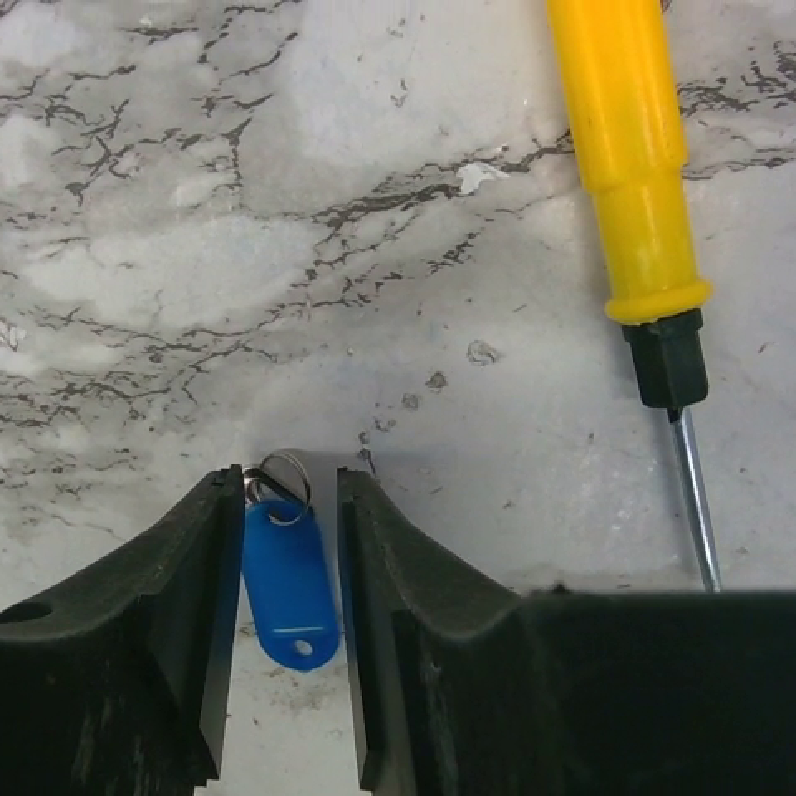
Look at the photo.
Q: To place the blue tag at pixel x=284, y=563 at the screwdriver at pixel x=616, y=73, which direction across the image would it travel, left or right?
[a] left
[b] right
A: b
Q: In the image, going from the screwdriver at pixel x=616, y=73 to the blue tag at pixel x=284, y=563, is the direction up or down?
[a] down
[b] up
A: a
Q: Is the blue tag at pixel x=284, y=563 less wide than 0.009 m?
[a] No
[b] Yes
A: a
